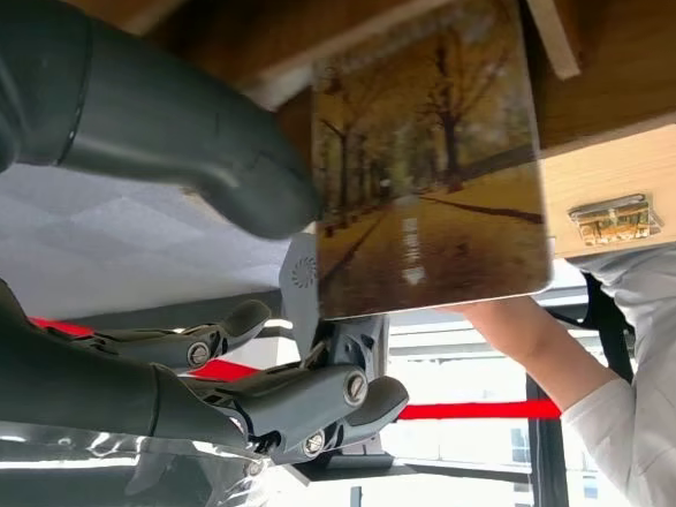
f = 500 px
[request] The spot at pixel (639, 218) or the spot at pixel (339, 493): which one is nearer the camera?
[reply] the spot at pixel (639, 218)
[request] Can you tell how far the spot at pixel (168, 233) is from the camera (meters)?
[reply] roughly 2.48 m
[request] Estimate the extra distance from the camera to the spot at pixel (454, 439) compared with the spot at pixel (623, 194). Measure in meters.
[reply] roughly 2.94 m
[request] Estimate the distance from the camera to the spot at pixel (515, 432). Measure in meters.
[reply] roughly 3.16 m
[request] What is the true 3D distance from the spot at pixel (168, 233) to the spot at pixel (639, 218) (meters)?
[reply] roughly 2.34 m
[request] Could you estimate how far the spot at pixel (260, 290) is from the camera (meters)?
[reply] roughly 3.35 m
